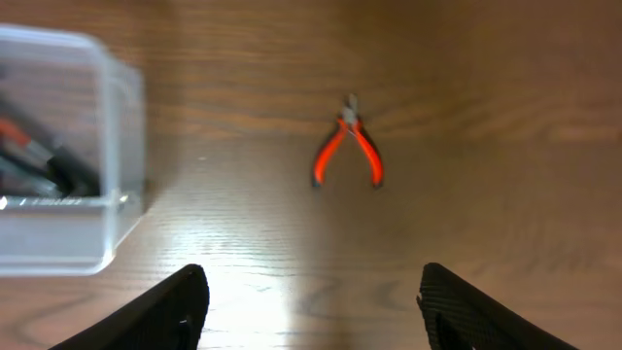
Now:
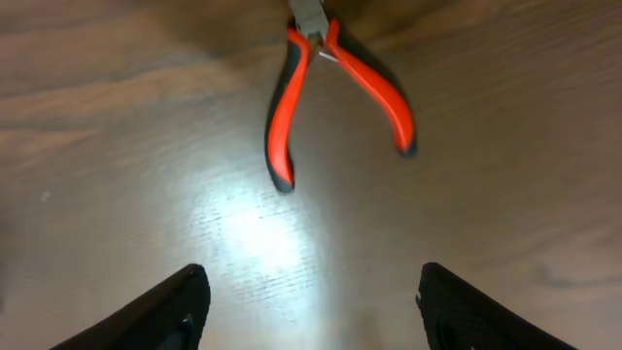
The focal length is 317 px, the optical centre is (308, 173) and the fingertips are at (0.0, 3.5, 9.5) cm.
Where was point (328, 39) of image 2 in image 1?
[355, 127]
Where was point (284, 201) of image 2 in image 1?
[311, 195]
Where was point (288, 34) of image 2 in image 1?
[337, 119]
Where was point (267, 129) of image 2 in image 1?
[317, 157]
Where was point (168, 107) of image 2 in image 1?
[277, 135]
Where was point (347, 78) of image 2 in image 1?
[357, 145]
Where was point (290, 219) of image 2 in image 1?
[311, 205]
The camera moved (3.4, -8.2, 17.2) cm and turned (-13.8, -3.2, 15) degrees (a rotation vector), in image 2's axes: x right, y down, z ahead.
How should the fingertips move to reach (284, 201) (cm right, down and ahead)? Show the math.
Same point in image 1: (311, 195)
Lens distortion: small
Without the rotation = (311, 195) rotated by (13.8, 3.2, -15) degrees = (324, 115)
Disparity in y = 115 - 201 = -86 px
Pixels from centre = 115 - 173 = -58 px
Depth = (focal length · move down - pixels from centre · move ahead) / disparity = (317 · (-8.2) - (-58) · 17.2) / (-86) = (-2599.4 - (-997.6)) / (-86) = -1601.8 / (-86) = 18.6 cm
Right of the camera = (x - centre x) · depth / focal length = (284 - 308) · 18.6 / 317 = -1.4 cm
Down from the camera = (y - centre y) · depth / focal length = (201 - 173) · 18.6 / 317 = 1.6 cm
From the fingertips = (right, down, depth) - fingertips = (-1.4, 1.6, 18.6) - (0.0, 3.5, 9.5) = (-1.4, -1.9, 9.1) cm
Is that point where the fingertips would close? no
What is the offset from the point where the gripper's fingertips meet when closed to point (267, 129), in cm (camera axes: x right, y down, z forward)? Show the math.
Same point in image 1: (317, 157)
Lens distortion: small
Without the rotation = (317, 157) rotated by (13.8, 3.2, -15) degrees = (320, 74)
Disparity in y = 74 - 129 = -55 px
Pixels from centre = 74 - 173 = -99 px
Depth = (focal length · move down - pixels from centre · move ahead) / disparity = (317 · (-8.2) - (-99) · 17.2) / (-55) = (-2599.4 - (-1702.8)) / (-55) = -896.6 / (-55) = 16.3 cm
Right of the camera = (x - centre x) · depth / focal length = (267 - 308) · 16.3 / 317 = -2.1 cm
Down from the camera = (y - centre y) · depth / focal length = (129 - 173) · 16.3 / 317 = -2.3 cm
From the fingertips = (right, down, depth) - fingertips = (-2.1, -2.3, 16.3) - (0.0, 3.5, 9.5) = (-2.1, -5.8, 6.8) cm
Is that point where the fingertips would close? no
